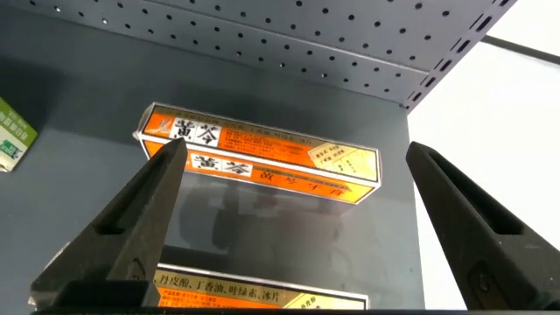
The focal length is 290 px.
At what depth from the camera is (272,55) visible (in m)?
0.312

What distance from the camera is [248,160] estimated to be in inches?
8.79

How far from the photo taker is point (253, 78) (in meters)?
0.320

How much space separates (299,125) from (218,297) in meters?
0.183

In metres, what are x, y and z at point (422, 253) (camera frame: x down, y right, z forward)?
(0.091, 0.137, 0.269)

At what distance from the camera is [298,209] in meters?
0.259

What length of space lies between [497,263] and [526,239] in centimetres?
1.1

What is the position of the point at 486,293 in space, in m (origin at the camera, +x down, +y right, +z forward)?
(0.037, 0.056, 0.076)

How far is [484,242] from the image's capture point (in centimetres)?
7.7

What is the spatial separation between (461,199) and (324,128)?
22.3cm

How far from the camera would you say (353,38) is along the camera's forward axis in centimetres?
28.4

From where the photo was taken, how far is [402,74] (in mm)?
311

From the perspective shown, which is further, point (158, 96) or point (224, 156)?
point (158, 96)

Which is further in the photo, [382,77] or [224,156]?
[382,77]

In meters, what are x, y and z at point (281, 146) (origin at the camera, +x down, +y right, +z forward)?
(-0.008, 0.003, 0.228)

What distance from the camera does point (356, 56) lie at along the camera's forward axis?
299 mm

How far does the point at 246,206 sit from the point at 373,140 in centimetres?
15.7

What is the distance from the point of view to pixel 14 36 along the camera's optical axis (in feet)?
0.950

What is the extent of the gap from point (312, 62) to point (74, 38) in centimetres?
25.5

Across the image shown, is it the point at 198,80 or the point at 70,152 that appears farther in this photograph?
the point at 198,80

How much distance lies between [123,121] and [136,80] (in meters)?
0.050
